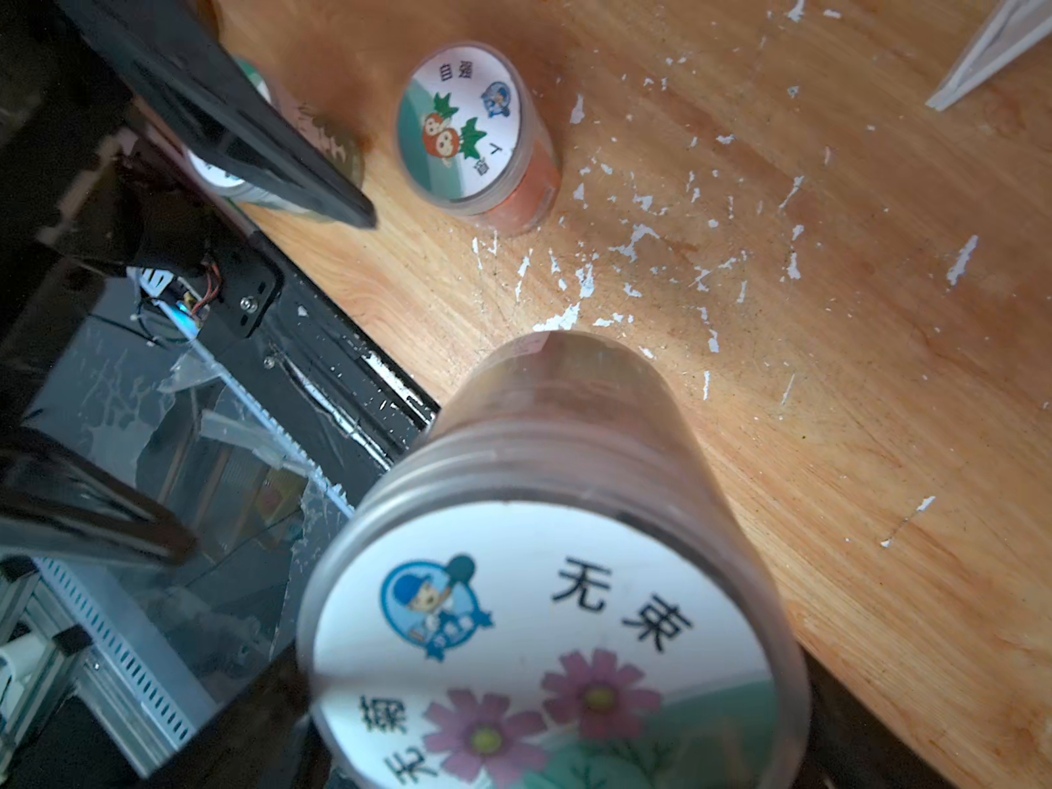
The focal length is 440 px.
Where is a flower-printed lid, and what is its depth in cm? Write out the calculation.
Position in the image: (640, 664)
Edges: (302, 645), (760, 645)
Size in pixels = 760 - 302 = 458 px
Actual size ≈ 7.7 cm
Distance from the camera = focal length * actual size / size in pixels = 440 * 7.7 / 458 = 7.4 cm
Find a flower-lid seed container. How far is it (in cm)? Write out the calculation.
Position in the image: (473, 138)
Edges: (407, 177), (537, 114)
Size in pixels = sqrt((537 - 407)^2 + (177 - 114)^2) = 144 px
Actual size ≈ 8.1 cm
Distance from the camera = focal length * actual size / size in pixels = 440 * 8.1 / 144 = 24.8 cm
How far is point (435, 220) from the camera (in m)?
0.349
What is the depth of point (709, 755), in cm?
7.8
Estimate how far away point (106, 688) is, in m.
0.523
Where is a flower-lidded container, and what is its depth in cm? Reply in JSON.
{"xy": [543, 634], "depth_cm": 7.4}
